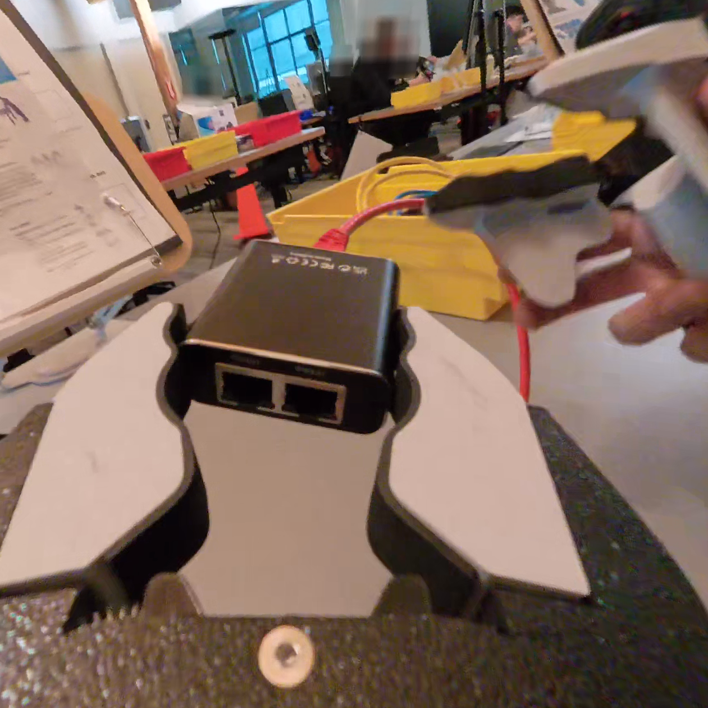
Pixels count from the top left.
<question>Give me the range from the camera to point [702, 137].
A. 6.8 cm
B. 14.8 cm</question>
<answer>B</answer>
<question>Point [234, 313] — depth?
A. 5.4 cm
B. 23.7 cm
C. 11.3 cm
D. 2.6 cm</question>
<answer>C</answer>
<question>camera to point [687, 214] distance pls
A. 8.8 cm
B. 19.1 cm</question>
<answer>B</answer>
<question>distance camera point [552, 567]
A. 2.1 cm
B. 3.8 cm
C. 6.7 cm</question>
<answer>C</answer>
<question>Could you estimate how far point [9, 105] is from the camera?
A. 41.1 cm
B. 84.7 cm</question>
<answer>A</answer>
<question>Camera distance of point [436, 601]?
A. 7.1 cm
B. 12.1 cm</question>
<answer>A</answer>
